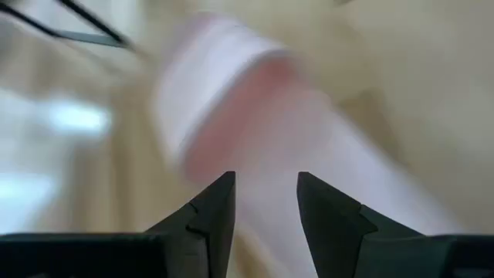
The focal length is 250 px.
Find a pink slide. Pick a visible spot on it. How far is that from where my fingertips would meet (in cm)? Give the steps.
Where the fingertips would meet: pixel (271, 185), depth ≈ 11.0 cm
Pink slide: pixel (245, 120), depth ≈ 19.6 cm
Forward = object depth - fingertip depth = 19.6 - 11.0 = 8.6 cm
Right of the fingertips ≈ -1.2 cm
Down from the fingertips ≈ -3.5 cm
Distance = √(forward² + right² + down²) = √(8.6² + (-1.2)² + (-3.5)²) = 9.4 cm
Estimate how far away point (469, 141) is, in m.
0.14
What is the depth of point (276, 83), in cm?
19.2
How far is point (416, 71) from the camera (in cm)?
16.0
